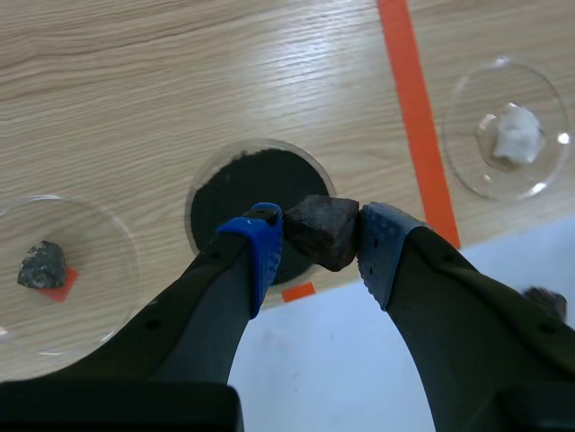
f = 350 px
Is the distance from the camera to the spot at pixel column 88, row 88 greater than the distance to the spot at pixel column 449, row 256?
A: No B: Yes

B

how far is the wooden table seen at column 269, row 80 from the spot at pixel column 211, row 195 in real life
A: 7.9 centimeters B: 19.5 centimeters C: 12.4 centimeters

A

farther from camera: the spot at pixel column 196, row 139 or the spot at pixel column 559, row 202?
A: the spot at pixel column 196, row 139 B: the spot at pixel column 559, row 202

B

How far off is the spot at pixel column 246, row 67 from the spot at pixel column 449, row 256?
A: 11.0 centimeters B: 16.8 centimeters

B

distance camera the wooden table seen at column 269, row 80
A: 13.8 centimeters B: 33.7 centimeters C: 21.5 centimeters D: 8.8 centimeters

C

